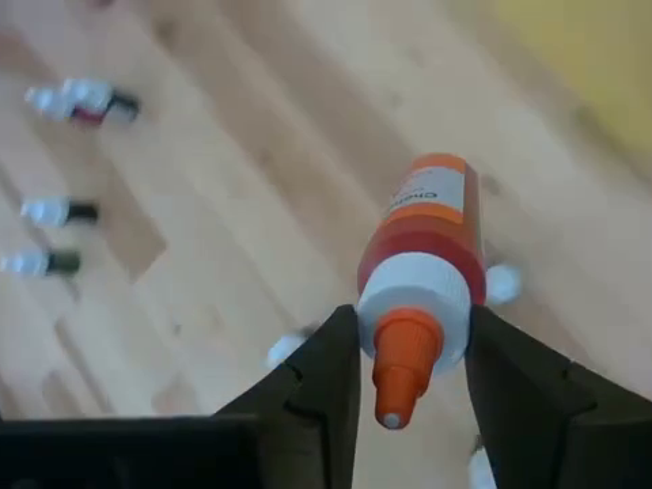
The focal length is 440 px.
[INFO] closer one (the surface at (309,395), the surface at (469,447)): the surface at (309,395)
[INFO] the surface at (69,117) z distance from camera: 13.1 in
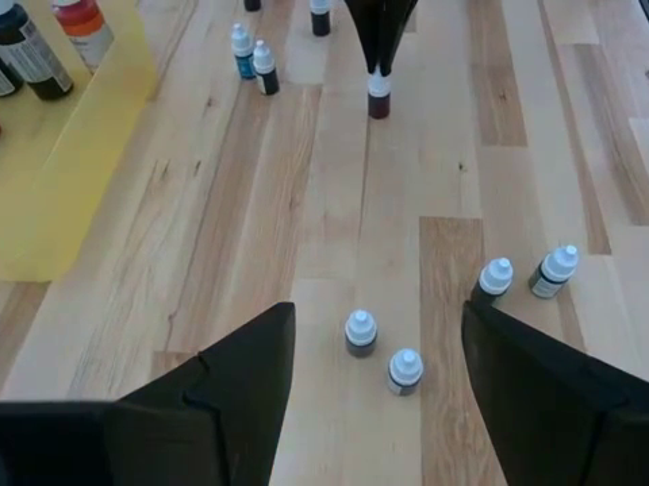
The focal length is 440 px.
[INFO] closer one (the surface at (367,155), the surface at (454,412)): the surface at (454,412)
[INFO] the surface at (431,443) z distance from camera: 9.6 in
